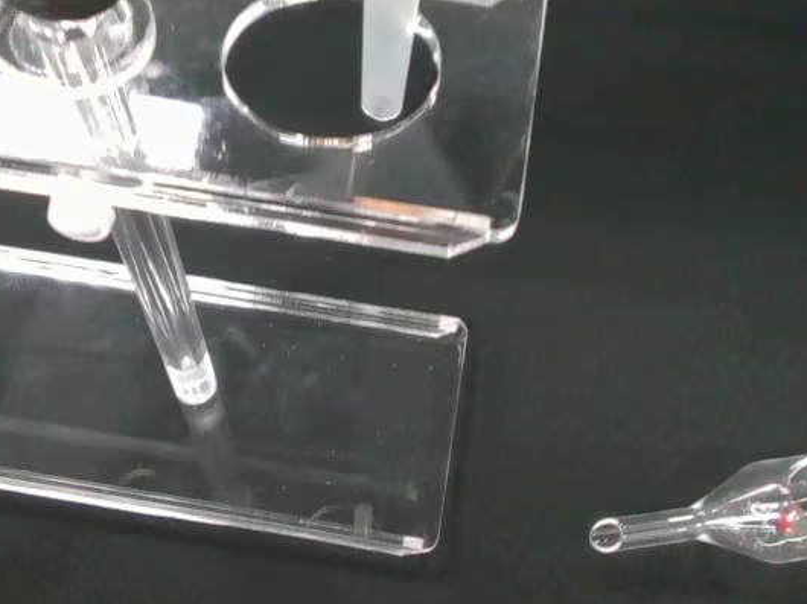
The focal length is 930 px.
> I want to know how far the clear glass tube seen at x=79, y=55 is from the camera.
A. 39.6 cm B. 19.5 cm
B
